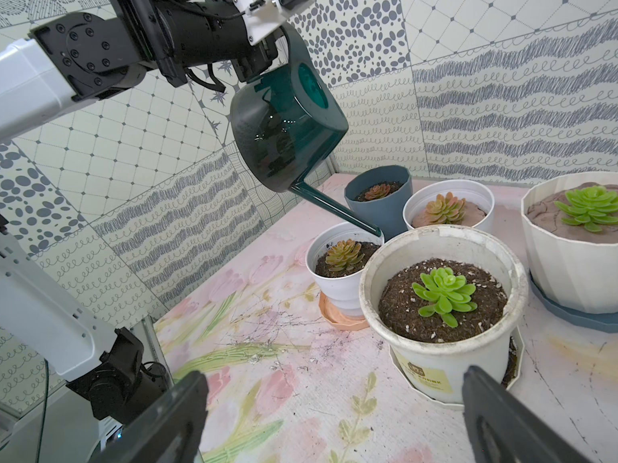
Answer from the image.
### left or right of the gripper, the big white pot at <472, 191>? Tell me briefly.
Right.

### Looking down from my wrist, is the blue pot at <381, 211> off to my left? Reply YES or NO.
NO

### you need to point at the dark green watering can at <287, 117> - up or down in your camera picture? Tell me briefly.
Up, in the image.

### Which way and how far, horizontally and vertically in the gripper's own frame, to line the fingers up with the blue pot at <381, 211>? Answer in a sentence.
It's 9.0 cm right and 10.8 cm down in the gripper's frame.

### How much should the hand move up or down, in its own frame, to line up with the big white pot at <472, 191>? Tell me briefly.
The gripper should go 5.4 cm down.

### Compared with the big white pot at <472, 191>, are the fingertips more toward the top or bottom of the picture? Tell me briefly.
The fingertips are closer to the bottom edge than the big white pot at <472, 191>.

